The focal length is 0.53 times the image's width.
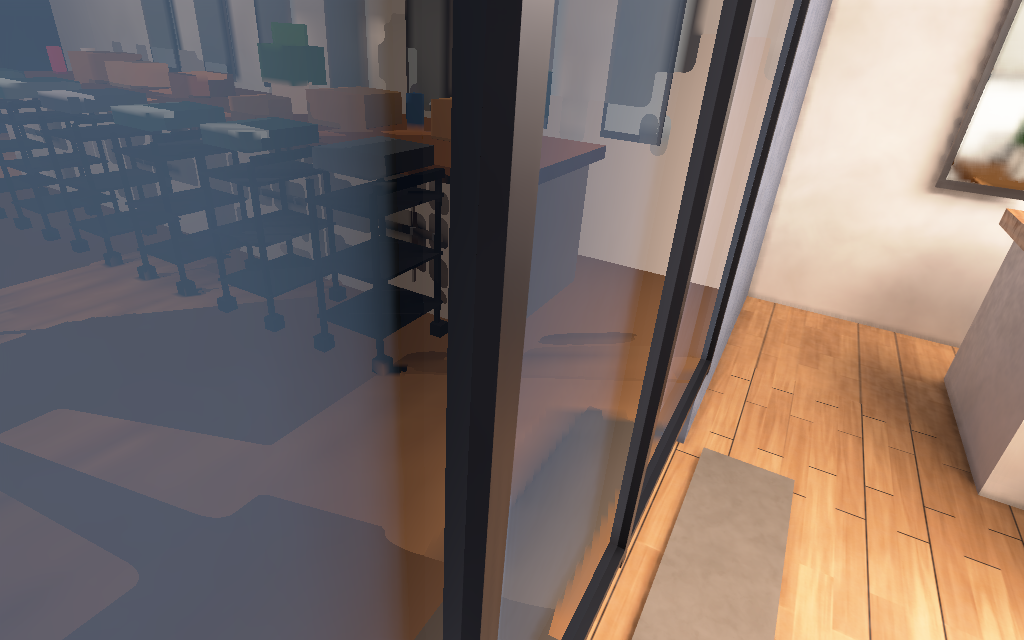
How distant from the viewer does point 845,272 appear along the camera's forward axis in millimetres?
3458

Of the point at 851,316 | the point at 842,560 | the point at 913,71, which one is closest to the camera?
the point at 842,560

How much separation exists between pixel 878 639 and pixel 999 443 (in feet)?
3.531

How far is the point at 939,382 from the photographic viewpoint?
2938 millimetres

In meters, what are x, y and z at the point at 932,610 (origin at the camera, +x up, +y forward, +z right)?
(-0.894, 1.703, 1.294)

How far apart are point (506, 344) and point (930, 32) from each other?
3.626 metres

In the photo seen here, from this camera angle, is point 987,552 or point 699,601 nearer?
point 699,601

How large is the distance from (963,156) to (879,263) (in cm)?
69.5

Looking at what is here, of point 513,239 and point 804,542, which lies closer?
point 513,239

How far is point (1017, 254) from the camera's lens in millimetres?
2522

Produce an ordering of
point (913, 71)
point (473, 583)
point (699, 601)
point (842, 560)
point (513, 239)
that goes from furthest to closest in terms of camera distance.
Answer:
point (913, 71)
point (842, 560)
point (699, 601)
point (473, 583)
point (513, 239)

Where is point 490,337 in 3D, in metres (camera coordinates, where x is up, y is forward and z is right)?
(-0.011, 0.354, -0.014)

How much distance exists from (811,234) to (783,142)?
1044 mm

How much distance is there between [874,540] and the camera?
1936 millimetres

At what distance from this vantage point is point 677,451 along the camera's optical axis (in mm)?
2291

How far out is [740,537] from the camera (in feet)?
6.174

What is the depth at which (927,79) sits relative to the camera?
2.930 metres

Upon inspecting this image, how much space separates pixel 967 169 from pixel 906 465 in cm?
171.1

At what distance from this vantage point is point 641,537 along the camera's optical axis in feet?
6.162

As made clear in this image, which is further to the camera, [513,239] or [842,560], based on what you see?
[842,560]

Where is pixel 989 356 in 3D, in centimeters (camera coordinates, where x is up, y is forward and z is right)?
(-16.4, 247.8, 213.9)

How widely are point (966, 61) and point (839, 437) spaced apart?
207.5 cm

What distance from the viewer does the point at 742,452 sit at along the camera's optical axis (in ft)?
7.590
